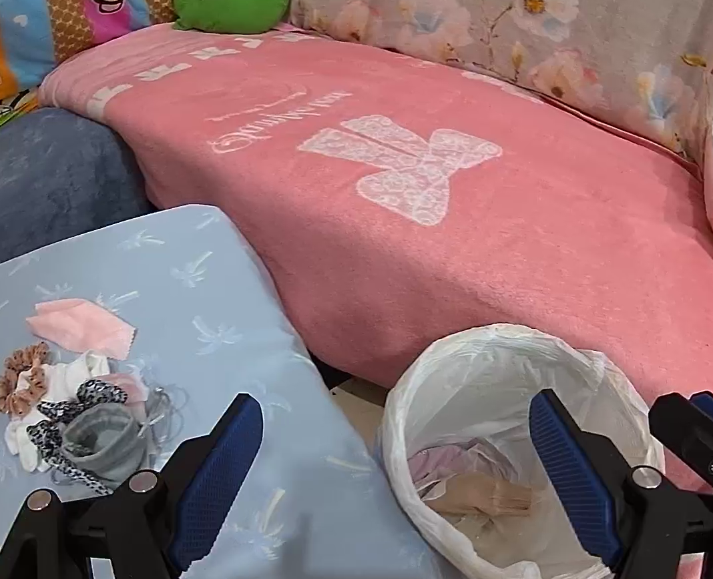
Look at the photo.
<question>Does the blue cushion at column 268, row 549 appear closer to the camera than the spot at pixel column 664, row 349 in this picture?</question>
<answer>Yes.</answer>
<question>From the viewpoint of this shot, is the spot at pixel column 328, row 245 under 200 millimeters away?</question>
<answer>No.</answer>
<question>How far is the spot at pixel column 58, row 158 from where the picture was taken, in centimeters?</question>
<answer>56.5 centimeters.</answer>
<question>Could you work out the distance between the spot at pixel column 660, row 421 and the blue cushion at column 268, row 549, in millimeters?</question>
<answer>242 millimeters.</answer>
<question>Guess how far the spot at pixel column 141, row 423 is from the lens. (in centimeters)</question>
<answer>25.5 centimeters.</answer>
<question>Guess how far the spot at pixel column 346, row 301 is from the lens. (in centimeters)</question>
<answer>48.1 centimeters.</answer>
